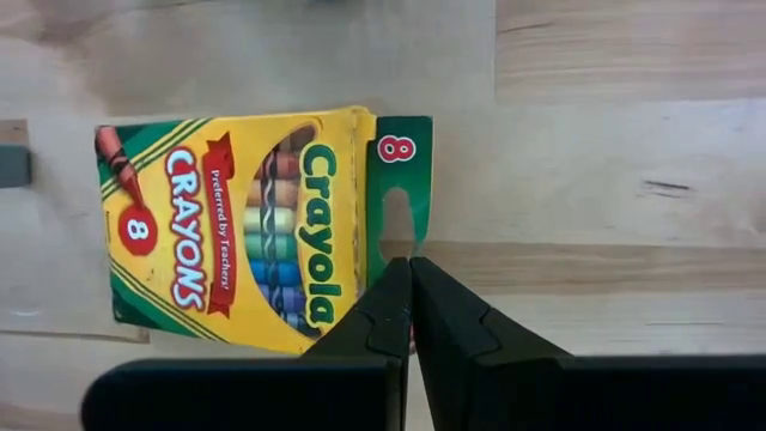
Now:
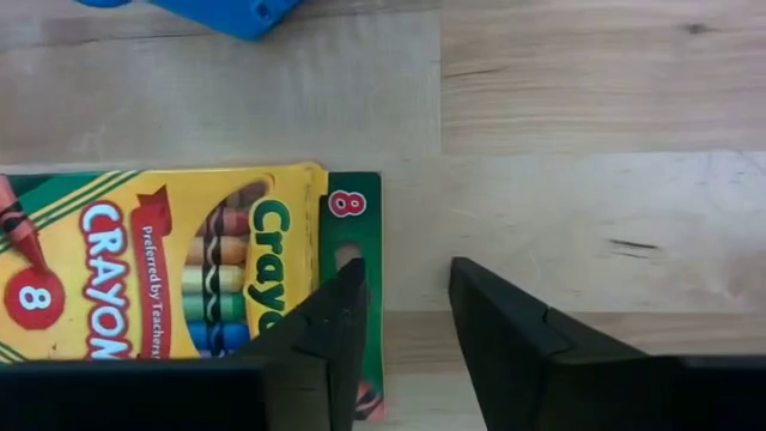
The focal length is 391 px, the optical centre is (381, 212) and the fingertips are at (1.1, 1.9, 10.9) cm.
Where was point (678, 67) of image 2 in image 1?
[716, 19]
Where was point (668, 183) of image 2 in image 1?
[705, 129]
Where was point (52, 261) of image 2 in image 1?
[147, 199]
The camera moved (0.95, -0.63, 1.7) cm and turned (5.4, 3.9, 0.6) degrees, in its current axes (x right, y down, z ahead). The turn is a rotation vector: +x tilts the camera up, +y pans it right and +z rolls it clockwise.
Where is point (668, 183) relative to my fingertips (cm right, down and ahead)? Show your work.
Same point in image 1: (705, 129)
Lens distortion: small
Corrected for the turn = (705, 129) rotated by (-5.4, -3.9, -0.6) degrees = (657, 167)
Shift in y = 167 - 183 = -16 px
Pixels from centre = 167 - 212 = -45 px
Depth = (focal length × move down - pixels from centre × move ahead) / shift = (391 × (-0.63) - (-45) × 1.7) / (-16) = (-246.33 - (-76.5)) / (-16) = -169.83 / (-16) = 10.6 cm
Right of the camera = (x - centre x) × depth / focal length = (668 - 381) × 10.6 / 391 = 7.8 cm
Down from the camera = (y - centre y) × depth / focal length = (183 - 212) × 10.6 / 391 = -0.8 cm
From the fingertips = (right, down, depth) - fingertips = (7.8, -0.8, 10.6) - (1.1, 1.9, 10.9) = (6.7, -2.7, -0.3) cm
Between the fingers? no
